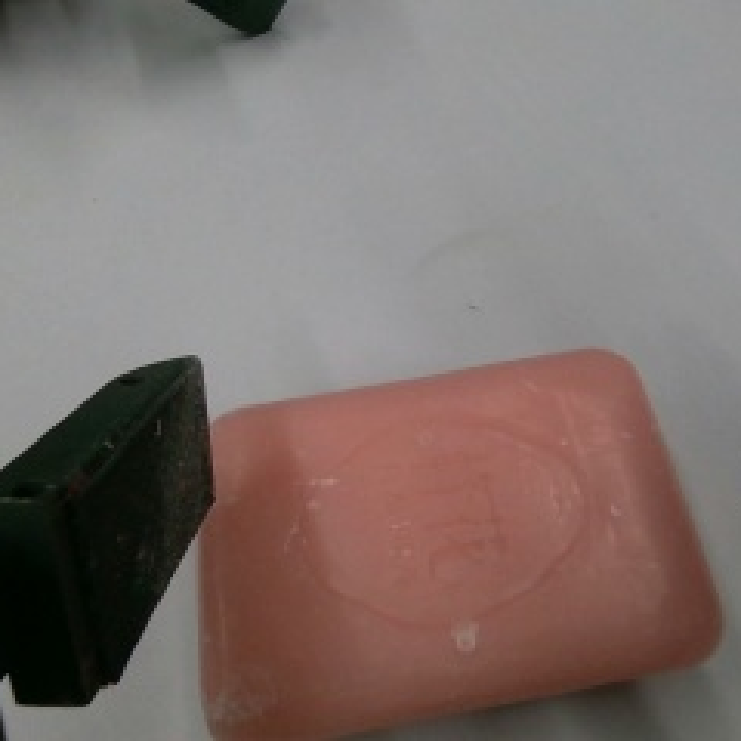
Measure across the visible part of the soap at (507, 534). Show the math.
Actual size ~ 7.7 cm
Edges: (202, 587), (683, 504)
Apparent size = sqrt((683 - 202)**2 + (587 - 504)**2) = 488 px
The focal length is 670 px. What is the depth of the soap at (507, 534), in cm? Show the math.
Depth = focal length * actual size / apparent size = 670 * 7.7 / 488 = 10.6 cm
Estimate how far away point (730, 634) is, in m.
0.120
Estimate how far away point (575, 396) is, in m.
0.113
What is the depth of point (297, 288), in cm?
16.1
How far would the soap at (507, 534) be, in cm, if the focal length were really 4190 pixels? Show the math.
Depth = focal length * actual size / apparent size = 4190 * 7.7 / 488 = 66.1 cm
